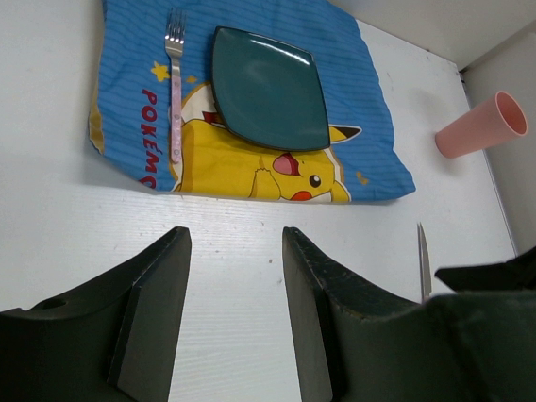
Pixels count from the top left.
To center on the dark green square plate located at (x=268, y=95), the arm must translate right.
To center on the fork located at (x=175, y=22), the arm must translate left.
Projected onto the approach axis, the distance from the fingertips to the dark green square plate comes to 0.342 meters.
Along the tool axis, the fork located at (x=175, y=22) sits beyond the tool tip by 0.393 meters.
